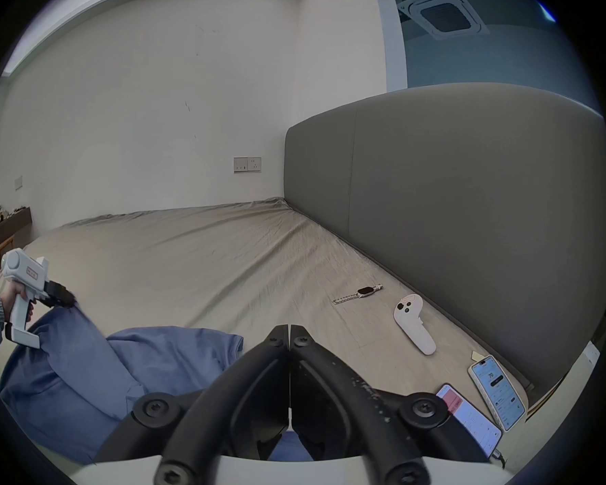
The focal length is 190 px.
At what distance from the camera does the point at (247, 206) appear? No need to be exact. Write numbers in words.
=> one thousand one hundred sixty-one millimetres
Work out how far the point at (397, 86) is from the point at (427, 241). No need to be exact. Write numbers in words.
=> five hundred thirty-seven millimetres
Which is nearer to us in this shot, the point at (197, 274) or the point at (427, 241)?
=> the point at (427, 241)
Tell me which of the point at (220, 133) and the point at (397, 86) sits nearer to the lens.
=> the point at (397, 86)
